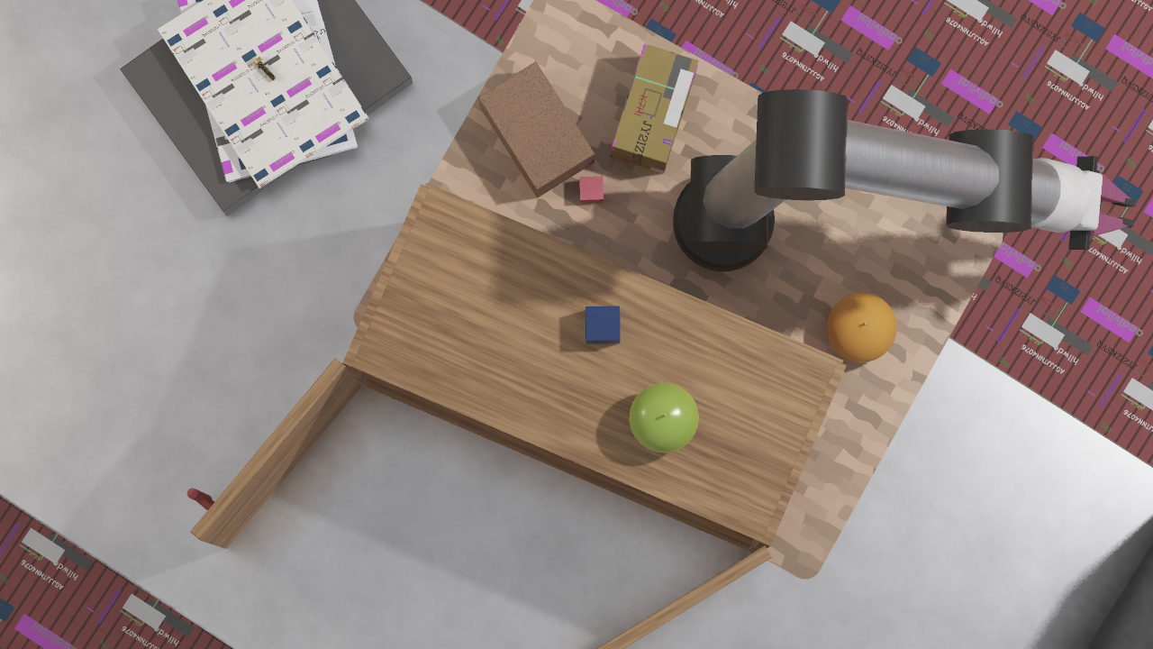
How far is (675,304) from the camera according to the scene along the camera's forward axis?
10.734 ft

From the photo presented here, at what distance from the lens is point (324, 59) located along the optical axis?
137.47 inches

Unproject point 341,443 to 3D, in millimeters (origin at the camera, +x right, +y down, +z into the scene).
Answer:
(-255, 129, 3511)

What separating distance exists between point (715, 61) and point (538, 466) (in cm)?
86.0

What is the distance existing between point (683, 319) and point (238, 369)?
0.540 metres

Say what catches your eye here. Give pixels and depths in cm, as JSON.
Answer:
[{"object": "block", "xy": [603, 324], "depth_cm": 323.5}]

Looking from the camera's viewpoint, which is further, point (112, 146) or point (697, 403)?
point (112, 146)

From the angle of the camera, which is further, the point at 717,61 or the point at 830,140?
the point at 717,61

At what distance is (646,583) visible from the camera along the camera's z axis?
3496mm

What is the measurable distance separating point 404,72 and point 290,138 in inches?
5.72

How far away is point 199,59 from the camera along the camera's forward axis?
3.492m

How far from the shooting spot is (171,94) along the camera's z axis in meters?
3.511

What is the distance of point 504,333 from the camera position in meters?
3.268

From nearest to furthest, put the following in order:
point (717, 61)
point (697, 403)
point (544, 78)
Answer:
point (697, 403) < point (544, 78) < point (717, 61)

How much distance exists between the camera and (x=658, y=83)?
11.398ft

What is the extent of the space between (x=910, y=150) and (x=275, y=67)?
782 mm

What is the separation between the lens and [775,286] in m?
3.529

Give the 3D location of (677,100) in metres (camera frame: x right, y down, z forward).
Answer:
(0.109, -0.240, 3.472)
